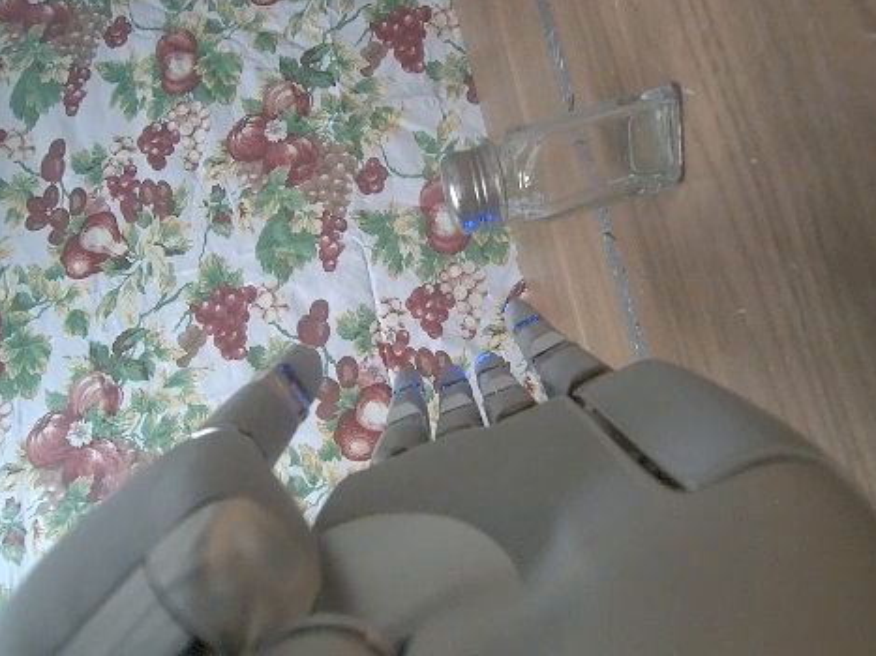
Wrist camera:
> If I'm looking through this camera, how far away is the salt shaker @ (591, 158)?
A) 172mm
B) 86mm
A) 172mm
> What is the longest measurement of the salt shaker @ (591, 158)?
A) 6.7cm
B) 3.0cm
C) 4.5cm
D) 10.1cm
D) 10.1cm
